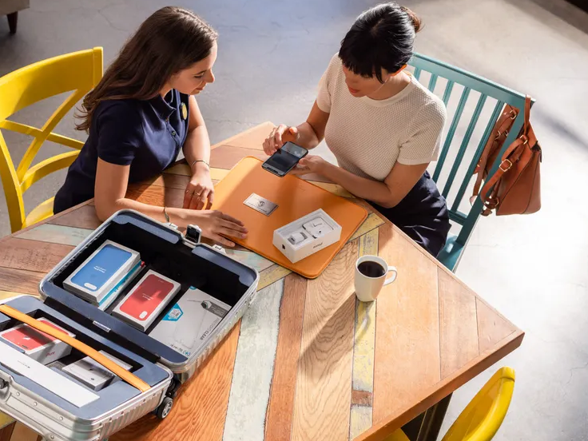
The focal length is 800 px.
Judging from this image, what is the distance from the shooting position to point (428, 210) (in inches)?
95.1

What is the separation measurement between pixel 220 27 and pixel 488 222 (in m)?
1.81

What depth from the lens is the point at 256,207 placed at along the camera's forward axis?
209 centimetres

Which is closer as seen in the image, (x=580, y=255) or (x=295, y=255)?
(x=295, y=255)

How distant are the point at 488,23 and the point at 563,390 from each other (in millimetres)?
2412

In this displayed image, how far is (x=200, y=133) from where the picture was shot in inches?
92.0

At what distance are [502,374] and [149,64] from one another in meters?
1.12

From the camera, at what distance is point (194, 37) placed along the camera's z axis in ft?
6.63

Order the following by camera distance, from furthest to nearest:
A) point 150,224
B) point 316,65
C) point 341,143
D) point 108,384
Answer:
point 316,65 > point 341,143 > point 150,224 > point 108,384

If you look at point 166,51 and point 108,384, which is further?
point 166,51

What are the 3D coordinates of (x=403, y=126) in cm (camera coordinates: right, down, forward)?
(29, -25, 218)

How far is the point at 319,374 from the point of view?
172 centimetres

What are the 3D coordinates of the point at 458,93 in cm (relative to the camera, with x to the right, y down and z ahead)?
(82, -64, 408)

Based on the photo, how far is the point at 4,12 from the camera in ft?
12.5

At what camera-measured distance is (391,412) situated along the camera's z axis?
168 cm

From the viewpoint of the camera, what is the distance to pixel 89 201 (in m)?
2.02

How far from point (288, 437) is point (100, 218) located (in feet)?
2.47

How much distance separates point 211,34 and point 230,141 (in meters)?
0.38

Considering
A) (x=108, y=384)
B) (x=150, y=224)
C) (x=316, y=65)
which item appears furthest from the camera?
(x=316, y=65)

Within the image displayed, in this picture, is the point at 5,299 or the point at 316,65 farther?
the point at 316,65

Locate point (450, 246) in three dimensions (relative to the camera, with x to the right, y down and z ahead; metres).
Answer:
(0.48, 0.08, 2.52)

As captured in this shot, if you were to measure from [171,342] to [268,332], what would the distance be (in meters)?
0.24

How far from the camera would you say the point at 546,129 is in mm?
3947
